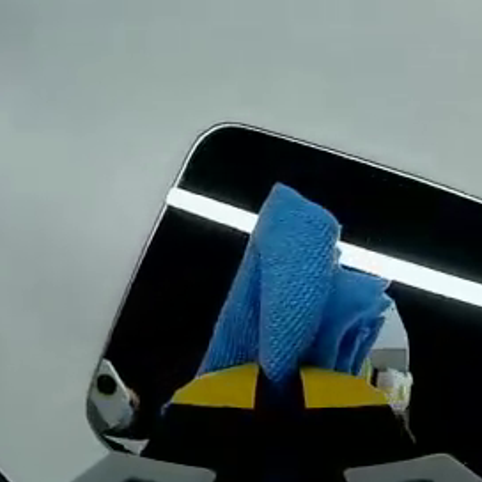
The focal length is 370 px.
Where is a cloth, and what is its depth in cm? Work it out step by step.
Position in the image: (298, 310)
Endpoints: (275, 384), (338, 225)
Size in pixels = √((338 - 275)² + (384 - 225)²) = 171 px
True size ≈ 5.2 cm
Depth = focal length · true size / size in pixels = 370 · 5.2 / 171 = 11.3 cm
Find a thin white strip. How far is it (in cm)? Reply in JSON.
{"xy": [397, 270], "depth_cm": 13.9}
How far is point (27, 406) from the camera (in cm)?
16.0
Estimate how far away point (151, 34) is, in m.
0.222
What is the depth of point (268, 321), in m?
0.106
